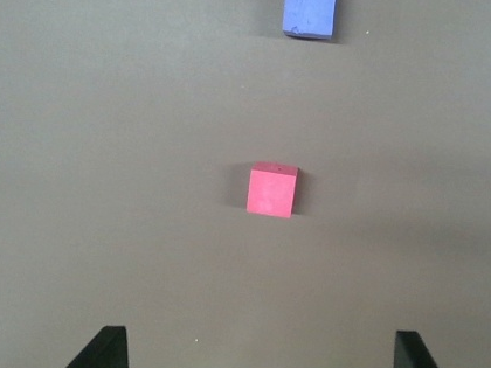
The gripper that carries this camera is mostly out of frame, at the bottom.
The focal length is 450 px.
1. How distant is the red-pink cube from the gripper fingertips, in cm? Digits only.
44.0
